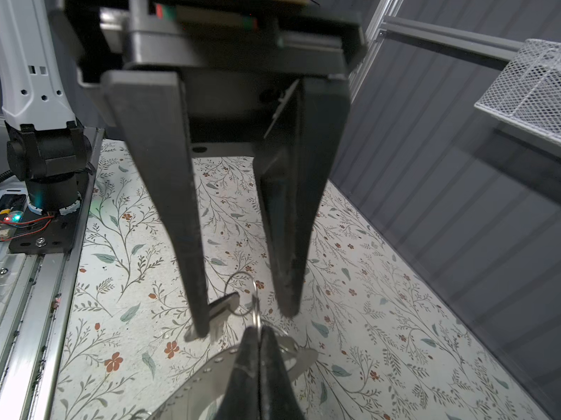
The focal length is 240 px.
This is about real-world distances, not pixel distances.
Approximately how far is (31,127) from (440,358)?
72.9 cm

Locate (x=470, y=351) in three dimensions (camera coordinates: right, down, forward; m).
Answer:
(0.370, 0.260, 0.506)

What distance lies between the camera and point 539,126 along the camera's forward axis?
404 millimetres

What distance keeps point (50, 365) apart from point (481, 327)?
2.516 ft

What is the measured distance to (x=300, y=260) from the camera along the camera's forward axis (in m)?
0.091

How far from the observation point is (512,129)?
1.716 ft

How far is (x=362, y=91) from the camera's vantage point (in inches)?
32.64

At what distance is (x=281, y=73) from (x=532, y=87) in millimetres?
536

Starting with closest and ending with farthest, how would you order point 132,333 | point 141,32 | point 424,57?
point 141,32 < point 132,333 < point 424,57

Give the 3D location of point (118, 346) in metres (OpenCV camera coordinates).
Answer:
(-0.198, 0.156, 0.276)

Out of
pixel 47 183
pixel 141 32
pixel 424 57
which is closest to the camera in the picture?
pixel 141 32

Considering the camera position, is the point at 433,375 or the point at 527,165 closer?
the point at 433,375

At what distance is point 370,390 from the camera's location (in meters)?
0.365

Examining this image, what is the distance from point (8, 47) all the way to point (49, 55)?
1.40 inches

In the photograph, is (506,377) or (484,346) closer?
(506,377)

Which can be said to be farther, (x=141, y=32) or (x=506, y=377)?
(x=506, y=377)

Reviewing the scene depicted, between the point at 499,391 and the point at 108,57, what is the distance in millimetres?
680

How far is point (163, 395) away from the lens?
26.1 centimetres

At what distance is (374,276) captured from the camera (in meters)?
0.568

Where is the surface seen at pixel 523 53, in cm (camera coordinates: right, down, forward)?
(39.6, -24.1, 42.2)

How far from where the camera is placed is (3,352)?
9.09 inches

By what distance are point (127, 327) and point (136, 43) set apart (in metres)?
0.339

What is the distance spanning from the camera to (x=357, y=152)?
847 mm
